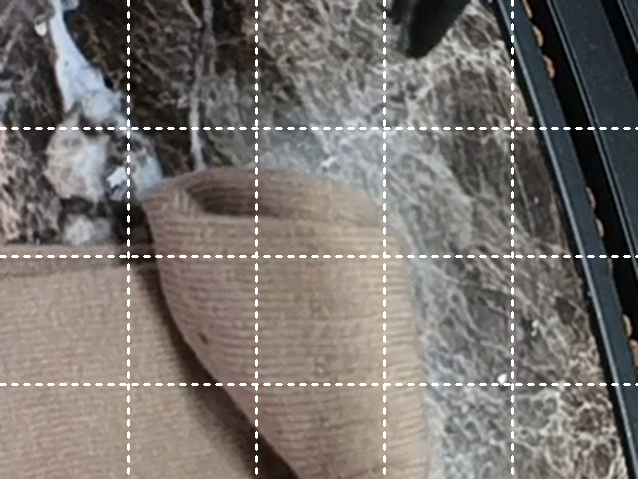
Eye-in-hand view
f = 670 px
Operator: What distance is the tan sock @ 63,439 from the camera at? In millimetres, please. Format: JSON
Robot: {"result_mm": 89}
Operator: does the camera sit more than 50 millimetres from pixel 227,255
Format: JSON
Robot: {"result": true}
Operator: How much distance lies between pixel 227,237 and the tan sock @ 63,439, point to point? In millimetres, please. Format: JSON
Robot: {"result_mm": 38}
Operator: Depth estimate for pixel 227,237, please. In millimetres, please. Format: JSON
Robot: {"result_mm": 90}
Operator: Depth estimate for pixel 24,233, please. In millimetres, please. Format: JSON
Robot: {"result_mm": 102}
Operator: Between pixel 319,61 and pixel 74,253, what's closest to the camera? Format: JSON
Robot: {"result": "pixel 74,253"}
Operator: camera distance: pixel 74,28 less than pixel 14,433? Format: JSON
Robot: {"result": false}
